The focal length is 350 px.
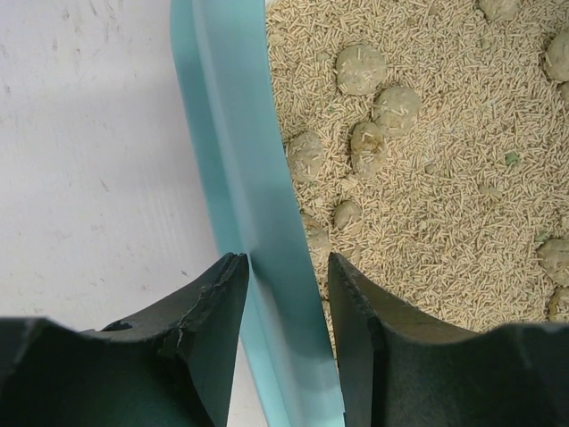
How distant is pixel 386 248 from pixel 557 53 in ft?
0.604

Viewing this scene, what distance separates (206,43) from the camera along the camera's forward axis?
11.1 centimetres

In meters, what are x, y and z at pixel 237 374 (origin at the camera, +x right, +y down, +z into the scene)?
(-0.039, 0.134, 0.289)

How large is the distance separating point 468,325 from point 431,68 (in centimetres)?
19.7

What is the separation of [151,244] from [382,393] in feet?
0.784

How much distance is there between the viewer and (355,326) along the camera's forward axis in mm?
88

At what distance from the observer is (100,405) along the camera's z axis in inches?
1.72

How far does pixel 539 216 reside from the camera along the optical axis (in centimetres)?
27.4

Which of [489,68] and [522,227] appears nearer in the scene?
[489,68]

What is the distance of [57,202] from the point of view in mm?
261

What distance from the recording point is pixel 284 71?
0.243 meters

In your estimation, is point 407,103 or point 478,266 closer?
point 407,103

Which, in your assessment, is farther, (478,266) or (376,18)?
(478,266)

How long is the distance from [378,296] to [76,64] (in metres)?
0.264

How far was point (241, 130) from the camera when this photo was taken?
0.383ft

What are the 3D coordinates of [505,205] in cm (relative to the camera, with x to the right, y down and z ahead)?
(17.1, -0.7, 26.9)

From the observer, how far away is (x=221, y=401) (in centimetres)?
10.3

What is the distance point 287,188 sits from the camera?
4.67 inches

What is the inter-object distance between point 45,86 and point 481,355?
30.4 cm

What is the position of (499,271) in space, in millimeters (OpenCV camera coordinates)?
(169, 45, 272)

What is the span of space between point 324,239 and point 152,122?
0.151m
